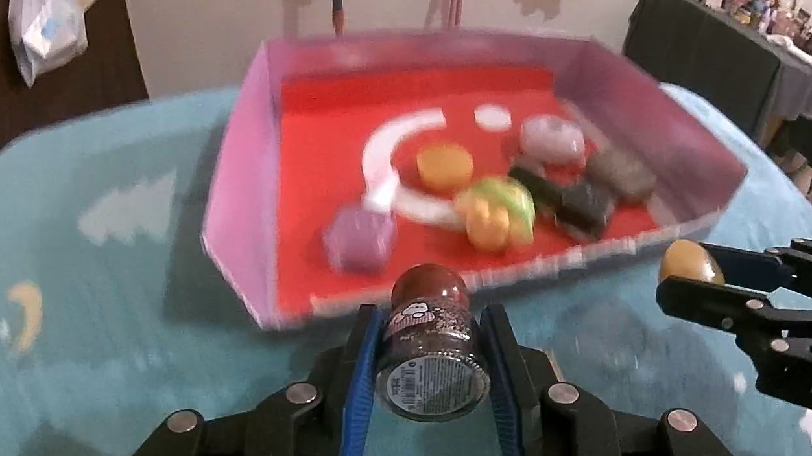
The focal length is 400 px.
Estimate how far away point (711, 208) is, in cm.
24.6
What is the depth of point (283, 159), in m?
0.280
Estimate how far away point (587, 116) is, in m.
0.362
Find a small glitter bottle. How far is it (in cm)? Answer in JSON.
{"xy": [430, 376], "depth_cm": 9.3}
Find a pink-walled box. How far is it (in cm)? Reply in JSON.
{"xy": [621, 107], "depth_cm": 33.0}
